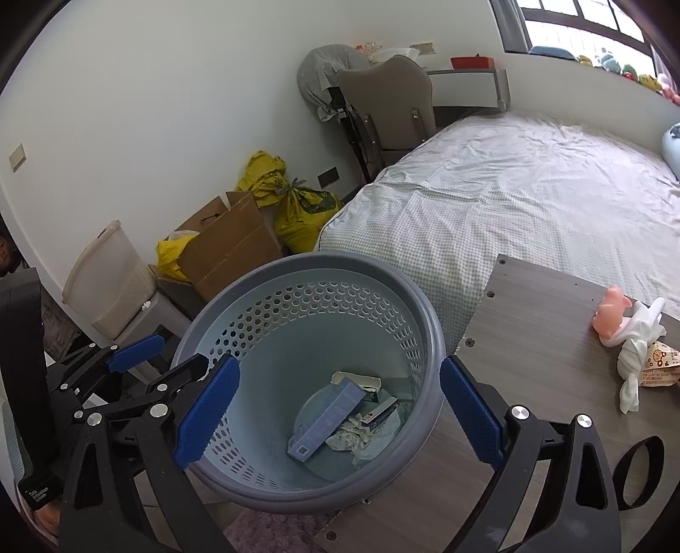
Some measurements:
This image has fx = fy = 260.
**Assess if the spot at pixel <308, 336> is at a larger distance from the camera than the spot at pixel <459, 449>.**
yep

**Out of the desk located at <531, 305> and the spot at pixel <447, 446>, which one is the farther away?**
the desk located at <531, 305>

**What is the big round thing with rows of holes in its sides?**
A plastic basket

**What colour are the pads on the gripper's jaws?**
Dark blue

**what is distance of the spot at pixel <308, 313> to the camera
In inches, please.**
13.8 in

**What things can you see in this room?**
There is a bed, a chair, a laundry-style basket, a cardboard box, plastic bags, a wooden board-like surface, a window and some plush toys.

